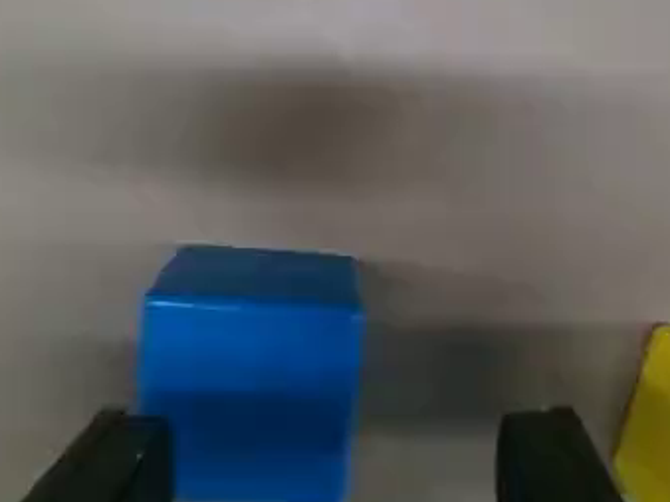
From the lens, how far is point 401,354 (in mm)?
224

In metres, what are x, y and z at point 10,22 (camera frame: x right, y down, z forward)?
(-0.084, -0.060, 0.201)

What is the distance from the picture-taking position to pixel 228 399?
177mm

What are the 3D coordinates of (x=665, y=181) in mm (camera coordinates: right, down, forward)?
(94, -20, 211)

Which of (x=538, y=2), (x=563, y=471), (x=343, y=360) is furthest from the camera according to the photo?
(x=538, y=2)

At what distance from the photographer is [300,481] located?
0.597ft

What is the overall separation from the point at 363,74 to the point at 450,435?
109 mm

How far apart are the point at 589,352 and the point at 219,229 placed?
0.113m

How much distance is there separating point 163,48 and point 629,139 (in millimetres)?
130

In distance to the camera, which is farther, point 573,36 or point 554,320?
point 554,320

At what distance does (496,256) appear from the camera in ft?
0.710

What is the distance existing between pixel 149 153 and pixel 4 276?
0.053m

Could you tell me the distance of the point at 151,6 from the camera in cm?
20.0

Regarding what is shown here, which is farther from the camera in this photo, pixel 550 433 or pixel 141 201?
pixel 141 201

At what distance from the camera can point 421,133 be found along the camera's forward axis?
208 mm

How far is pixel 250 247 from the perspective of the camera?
0.709 ft

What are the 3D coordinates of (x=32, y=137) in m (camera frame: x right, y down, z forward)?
(-0.081, -0.031, 0.209)

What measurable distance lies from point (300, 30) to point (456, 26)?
42mm

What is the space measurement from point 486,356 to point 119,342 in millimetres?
105

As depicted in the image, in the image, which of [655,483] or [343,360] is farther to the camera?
[655,483]

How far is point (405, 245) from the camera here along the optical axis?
0.216 metres

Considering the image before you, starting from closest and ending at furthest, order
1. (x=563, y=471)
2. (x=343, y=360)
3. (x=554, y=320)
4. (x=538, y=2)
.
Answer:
(x=563, y=471)
(x=343, y=360)
(x=538, y=2)
(x=554, y=320)

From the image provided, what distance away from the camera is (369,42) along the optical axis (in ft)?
0.662
